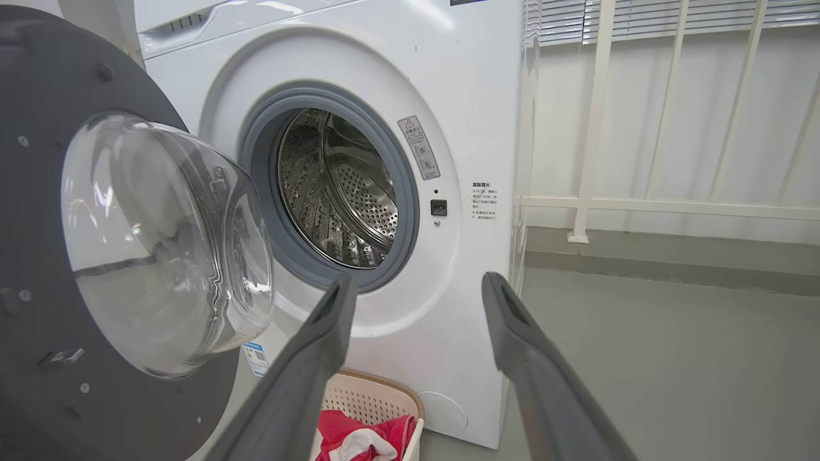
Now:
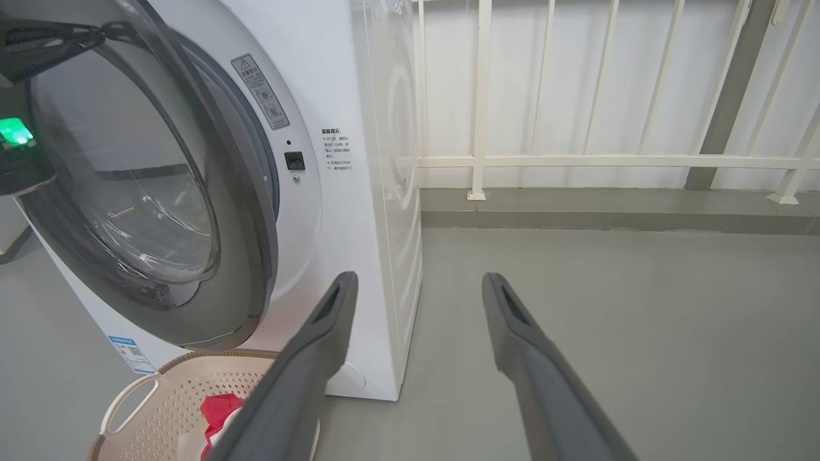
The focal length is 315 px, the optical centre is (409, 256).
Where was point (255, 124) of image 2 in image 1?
[409, 175]
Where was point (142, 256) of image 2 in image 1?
[289, 276]
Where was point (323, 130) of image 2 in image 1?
[474, 184]
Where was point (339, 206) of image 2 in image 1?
[475, 251]
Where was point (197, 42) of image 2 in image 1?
[372, 105]
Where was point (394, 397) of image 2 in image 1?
[495, 445]
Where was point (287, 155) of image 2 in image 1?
[432, 202]
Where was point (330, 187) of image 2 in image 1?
[470, 233]
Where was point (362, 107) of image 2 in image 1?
[515, 164]
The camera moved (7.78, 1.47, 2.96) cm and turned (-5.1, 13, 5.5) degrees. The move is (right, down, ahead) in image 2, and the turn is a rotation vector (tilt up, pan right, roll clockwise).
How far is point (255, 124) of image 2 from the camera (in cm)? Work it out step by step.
Same point in image 1: (409, 175)
Lens distortion: small
With the camera's turn undone = (409, 175) rotated by (5.1, -13, -5.5) degrees = (326, 145)
Disparity in x = 326 - 255 = 71 px
Pixels from centre = 326 - 409 = -83 px
Depth = (focal length × move right - pixels from centre × move ahead) / disparity = (315 × 7.78 - (-83) × 2.96) / 71 = (2450.7 - (-245.68)) / 71 = 2696.38 / 71 = 38.0 cm
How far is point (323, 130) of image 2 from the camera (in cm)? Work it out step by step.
Same point in image 1: (474, 184)
Lens distortion: small
With the camera's turn undone = (474, 184) rotated by (5.1, -13, -5.5) degrees = (394, 153)
Disparity in x = 394 - 323 = 71 px
Pixels from centre = 394 - 409 = -15 px
Depth = (focal length × move right - pixels from centre × move ahead) / disparity = (315 × 7.78 - (-15) × 2.96) / 71 = (2450.7 - (-44.4)) / 71 = 2495.1 / 71 = 35.1 cm
